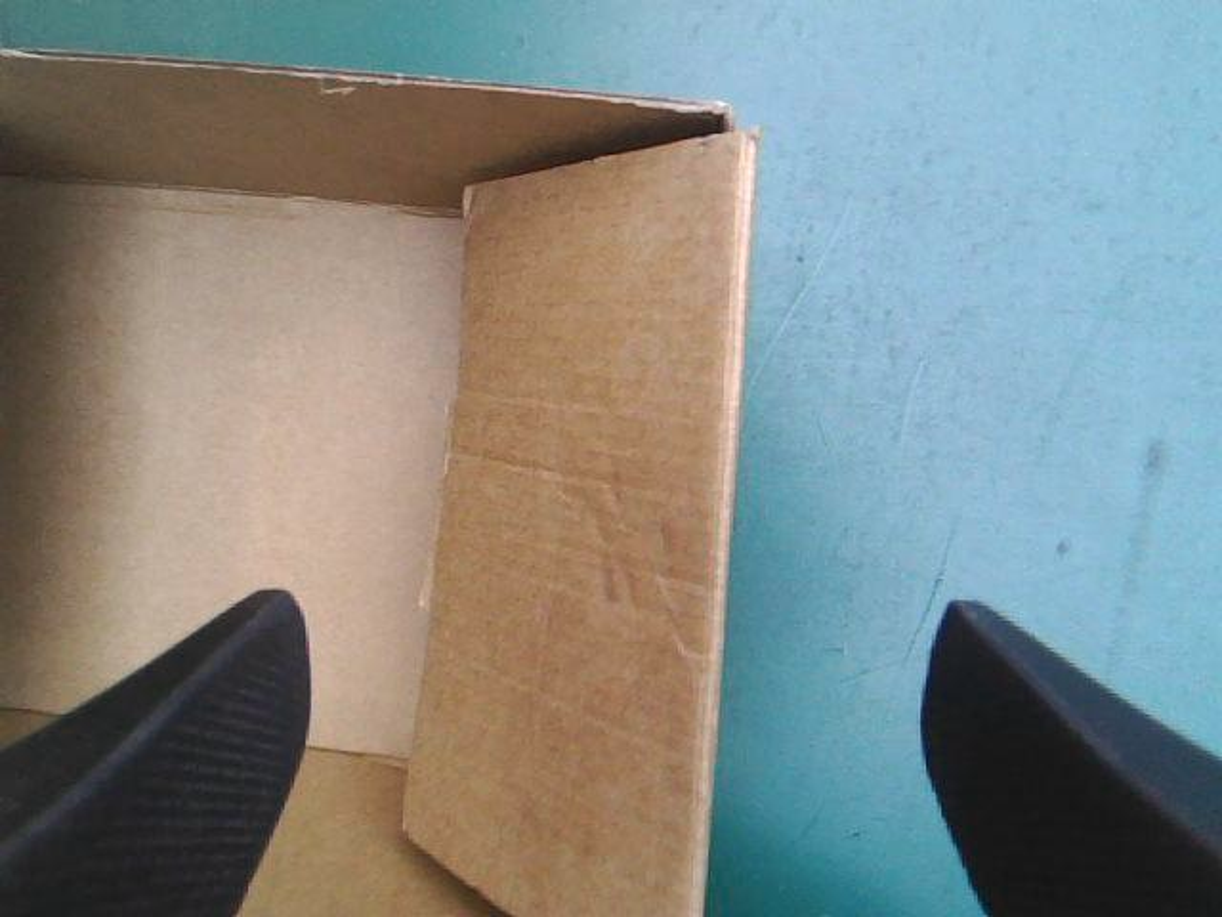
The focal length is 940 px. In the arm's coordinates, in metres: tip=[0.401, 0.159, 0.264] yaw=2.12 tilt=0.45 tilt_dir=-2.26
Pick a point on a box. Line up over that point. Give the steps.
Box: pixel (371, 344)
Spot straight below the gripper: (696, 552)
Offset right in the picture ≈ -0.105 m
Offset up in the picture ≈ 0.063 m
Picture right, in the arm's axes = (cos(yaw), sin(yaw)) = (cos(2.12), sin(2.12)) = (-0.522, 0.853)
Picture up, in the arm's axes = (-sin(yaw), cos(yaw)) = (-0.853, -0.522)
Move = offset right × picture right + offset up × picture up = -0.105 × (-0.522, 0.853) + 0.063 × (-0.853, -0.522) = (0.001, -0.122) m
New position = tip + move = (0.401, 0.159) + (0.001, -0.122) = (0.402, 0.037) m
Length of the move = √(0.001² + (-0.122)²) = 0.122 m
Lined up to begin with (within 0.02 m)? 0.122 ≥ 0.02, so no
